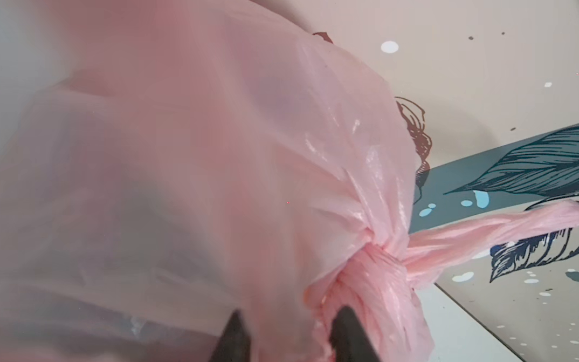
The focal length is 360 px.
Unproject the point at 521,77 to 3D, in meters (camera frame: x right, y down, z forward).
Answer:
(0.156, -0.065, 0.236)

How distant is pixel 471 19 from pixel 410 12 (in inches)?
1.45

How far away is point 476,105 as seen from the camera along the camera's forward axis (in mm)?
263

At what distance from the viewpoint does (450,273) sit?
0.47m

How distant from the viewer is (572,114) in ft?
0.83

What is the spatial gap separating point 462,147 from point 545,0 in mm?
128

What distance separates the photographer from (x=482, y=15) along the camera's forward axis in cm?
20.7

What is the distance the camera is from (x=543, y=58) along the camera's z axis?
0.728ft

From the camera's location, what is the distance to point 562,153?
284 mm

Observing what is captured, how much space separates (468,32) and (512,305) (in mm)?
426

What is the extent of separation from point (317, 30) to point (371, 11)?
0.127ft

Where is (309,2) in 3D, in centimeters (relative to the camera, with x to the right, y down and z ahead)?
(1.3, -10.8, 22.2)

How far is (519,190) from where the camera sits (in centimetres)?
33.2

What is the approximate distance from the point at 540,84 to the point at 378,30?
116 millimetres

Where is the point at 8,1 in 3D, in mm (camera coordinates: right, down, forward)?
(-152, -91, 185)

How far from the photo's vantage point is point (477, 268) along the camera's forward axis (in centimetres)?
45.7

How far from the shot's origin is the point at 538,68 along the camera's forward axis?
0.749 ft
